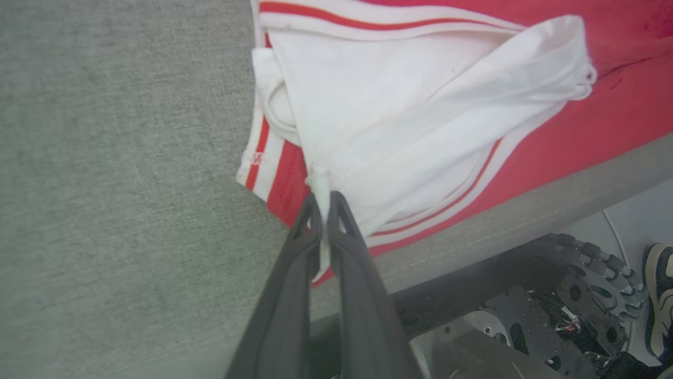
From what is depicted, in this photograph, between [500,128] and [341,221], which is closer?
[341,221]

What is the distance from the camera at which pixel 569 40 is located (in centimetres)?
11.7

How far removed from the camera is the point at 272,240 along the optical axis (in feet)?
0.389

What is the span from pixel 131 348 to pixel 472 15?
224 mm

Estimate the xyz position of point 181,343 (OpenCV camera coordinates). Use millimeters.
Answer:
(-72, 76, 118)

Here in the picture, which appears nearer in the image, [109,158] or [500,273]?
[109,158]

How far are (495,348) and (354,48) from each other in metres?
0.398

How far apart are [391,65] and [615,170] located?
20.5cm

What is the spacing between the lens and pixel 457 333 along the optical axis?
0.373 m

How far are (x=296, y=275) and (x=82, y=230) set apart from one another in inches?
3.71

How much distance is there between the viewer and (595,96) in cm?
14.4

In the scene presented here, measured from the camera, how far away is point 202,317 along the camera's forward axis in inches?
4.63

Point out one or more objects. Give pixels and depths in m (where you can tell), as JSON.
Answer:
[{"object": "shoe", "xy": [660, 295]}, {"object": "toothed wheel", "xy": [583, 263], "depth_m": 0.419}, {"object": "white sleeve", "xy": [410, 111], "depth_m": 0.113}]

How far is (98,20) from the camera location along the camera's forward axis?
3.91 inches

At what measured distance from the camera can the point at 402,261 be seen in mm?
150

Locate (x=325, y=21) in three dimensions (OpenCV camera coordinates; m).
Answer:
(-0.004, -0.068, 0.109)

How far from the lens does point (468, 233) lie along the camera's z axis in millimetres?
160
